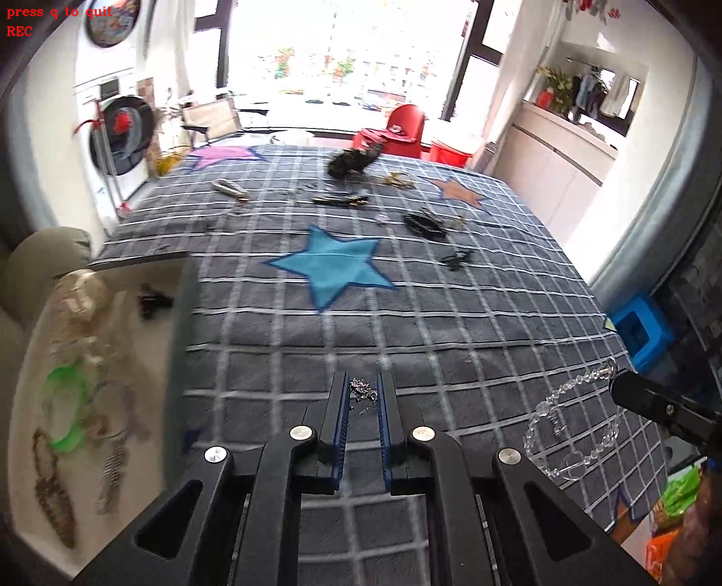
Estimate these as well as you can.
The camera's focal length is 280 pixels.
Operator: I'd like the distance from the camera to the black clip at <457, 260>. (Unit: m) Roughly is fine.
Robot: 0.33 meters
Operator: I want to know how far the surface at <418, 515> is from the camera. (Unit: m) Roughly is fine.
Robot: 0.15 meters
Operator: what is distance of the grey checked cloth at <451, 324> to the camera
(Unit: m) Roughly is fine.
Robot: 0.26 meters
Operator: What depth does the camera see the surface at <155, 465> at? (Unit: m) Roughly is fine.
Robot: 0.13 meters
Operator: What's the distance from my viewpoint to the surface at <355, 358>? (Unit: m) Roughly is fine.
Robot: 0.22 meters
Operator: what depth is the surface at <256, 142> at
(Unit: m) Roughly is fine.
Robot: 1.30 meters
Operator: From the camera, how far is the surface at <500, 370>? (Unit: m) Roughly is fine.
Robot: 0.23 meters
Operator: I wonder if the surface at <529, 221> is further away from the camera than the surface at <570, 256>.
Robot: nope
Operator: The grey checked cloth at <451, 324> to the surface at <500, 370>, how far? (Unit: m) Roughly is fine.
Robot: 0.07 meters
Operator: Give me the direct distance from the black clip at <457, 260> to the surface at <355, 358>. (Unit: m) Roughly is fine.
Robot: 0.19 meters
